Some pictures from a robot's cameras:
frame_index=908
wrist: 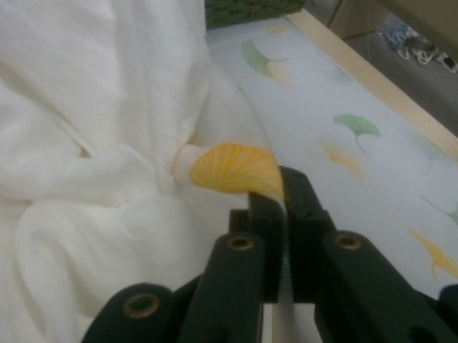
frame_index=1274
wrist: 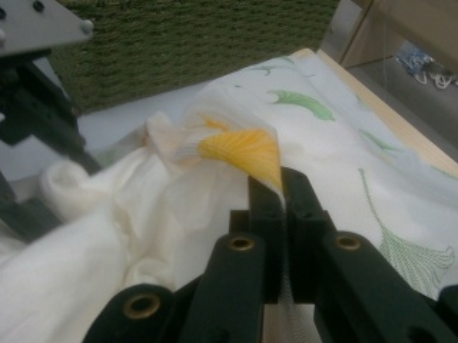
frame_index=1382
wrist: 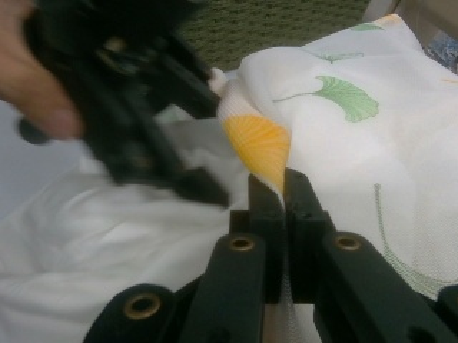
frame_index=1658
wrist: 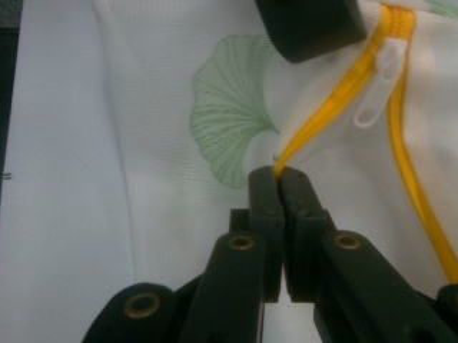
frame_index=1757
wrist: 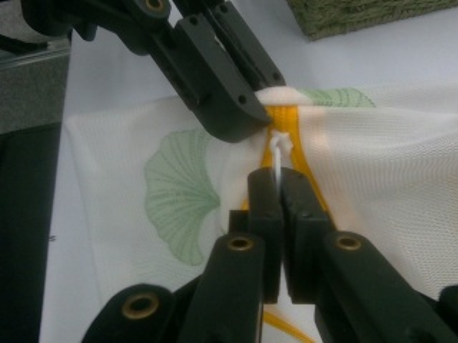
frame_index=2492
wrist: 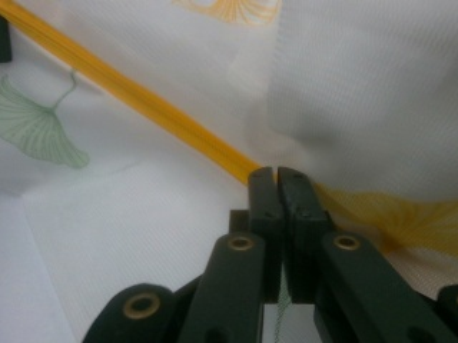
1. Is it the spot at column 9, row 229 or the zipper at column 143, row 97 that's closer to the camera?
the zipper at column 143, row 97
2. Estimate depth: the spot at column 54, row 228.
16.3 centimetres
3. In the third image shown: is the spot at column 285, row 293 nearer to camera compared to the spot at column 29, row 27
yep
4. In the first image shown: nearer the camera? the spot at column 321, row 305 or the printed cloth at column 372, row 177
the spot at column 321, row 305
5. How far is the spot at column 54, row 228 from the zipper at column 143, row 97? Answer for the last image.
8.5 centimetres
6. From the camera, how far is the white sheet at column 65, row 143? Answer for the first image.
17.9 centimetres
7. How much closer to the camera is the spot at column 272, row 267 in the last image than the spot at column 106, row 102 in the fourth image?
6.6 centimetres
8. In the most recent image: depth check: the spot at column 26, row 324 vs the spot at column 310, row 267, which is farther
the spot at column 26, row 324
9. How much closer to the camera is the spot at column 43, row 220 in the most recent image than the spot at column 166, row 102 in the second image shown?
19.9 centimetres
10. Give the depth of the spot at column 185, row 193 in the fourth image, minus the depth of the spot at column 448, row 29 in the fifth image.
-8.8 centimetres
